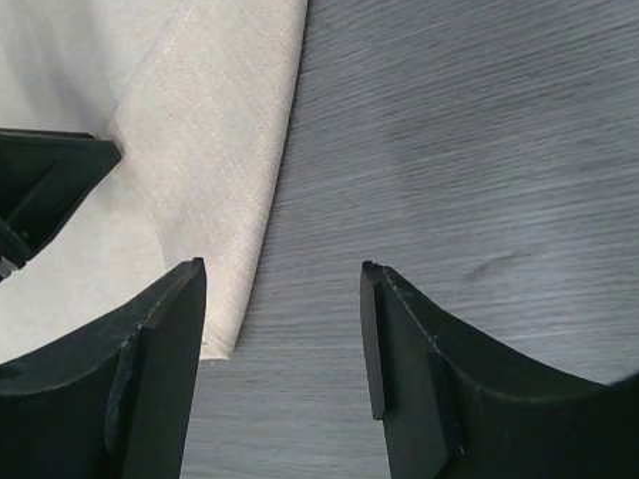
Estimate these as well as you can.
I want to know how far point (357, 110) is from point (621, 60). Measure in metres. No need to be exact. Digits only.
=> 0.10
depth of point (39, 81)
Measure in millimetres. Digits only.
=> 334
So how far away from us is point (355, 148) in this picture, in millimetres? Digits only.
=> 255
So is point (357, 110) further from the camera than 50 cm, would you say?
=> No.
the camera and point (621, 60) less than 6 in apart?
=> No.
